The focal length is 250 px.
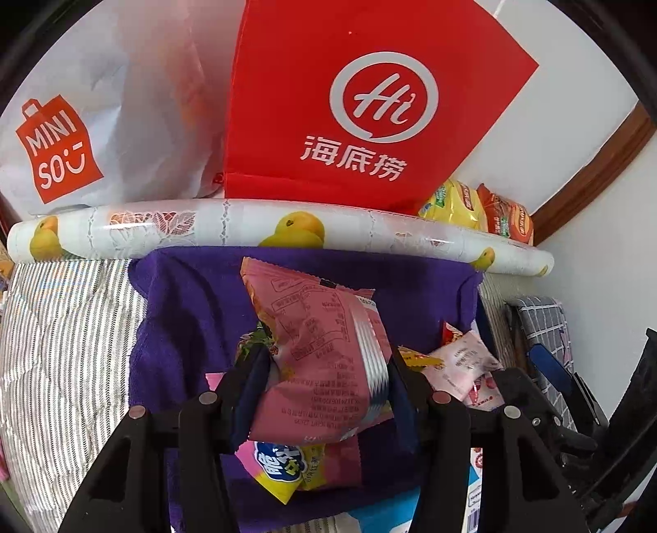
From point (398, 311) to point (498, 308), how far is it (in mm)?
207

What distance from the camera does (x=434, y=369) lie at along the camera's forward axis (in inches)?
7.53

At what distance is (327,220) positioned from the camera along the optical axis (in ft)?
0.652

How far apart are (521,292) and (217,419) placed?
50.2 centimetres

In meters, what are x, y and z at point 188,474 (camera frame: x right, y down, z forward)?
(-0.033, 0.046, 0.042)

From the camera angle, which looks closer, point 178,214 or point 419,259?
point 178,214

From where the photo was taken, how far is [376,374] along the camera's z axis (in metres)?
0.091

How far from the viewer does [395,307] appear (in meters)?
0.247

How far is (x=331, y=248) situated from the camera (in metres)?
0.212

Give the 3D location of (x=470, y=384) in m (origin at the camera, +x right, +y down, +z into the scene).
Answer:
(0.129, 0.088, 0.183)

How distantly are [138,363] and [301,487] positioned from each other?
12.7cm

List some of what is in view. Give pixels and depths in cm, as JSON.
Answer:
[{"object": "pink snack packet", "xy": [324, 349], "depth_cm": 9.1}, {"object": "red paper bag", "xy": [369, 102], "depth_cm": 14.8}, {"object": "purple cloth", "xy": [184, 319], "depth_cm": 16.7}]

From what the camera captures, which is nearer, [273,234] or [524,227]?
[273,234]

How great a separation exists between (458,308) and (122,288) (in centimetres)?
35.2

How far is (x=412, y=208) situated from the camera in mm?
266

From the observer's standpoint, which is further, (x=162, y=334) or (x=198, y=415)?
(x=162, y=334)

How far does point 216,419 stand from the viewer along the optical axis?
67 mm

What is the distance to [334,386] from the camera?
0.281ft
